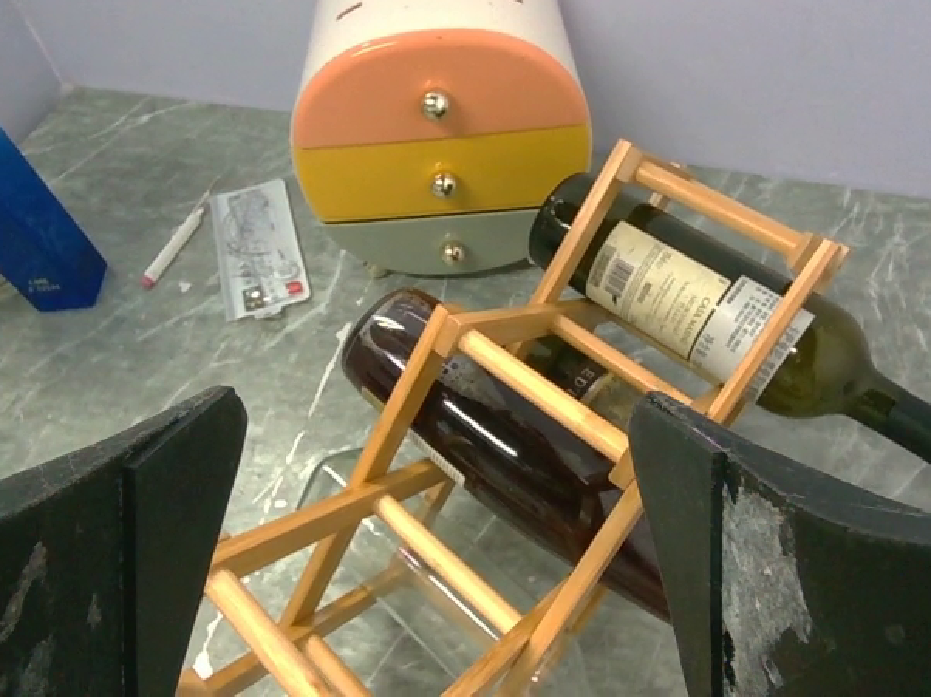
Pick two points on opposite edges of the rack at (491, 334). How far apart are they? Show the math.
Actual span ≈ 12.9 cm
Edge pixels: (406, 371), (610, 560)
Apparent span = sqrt((610 - 406)^2 + (560 - 371)^2) = 278 px
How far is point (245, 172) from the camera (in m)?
0.75
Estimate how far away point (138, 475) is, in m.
0.10
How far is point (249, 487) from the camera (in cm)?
53.5
